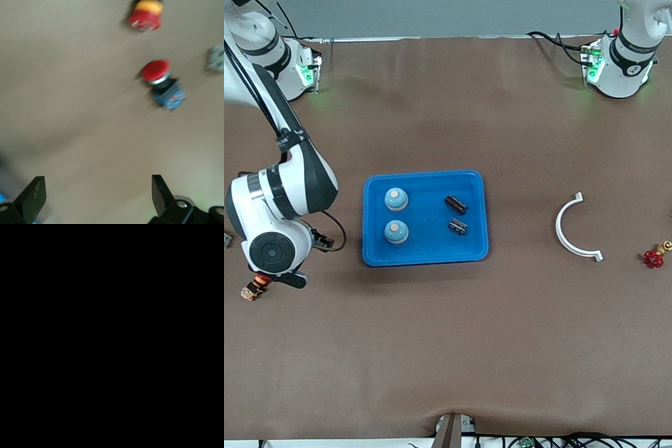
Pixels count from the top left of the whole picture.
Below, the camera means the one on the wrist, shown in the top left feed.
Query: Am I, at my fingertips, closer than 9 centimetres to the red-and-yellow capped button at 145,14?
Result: no
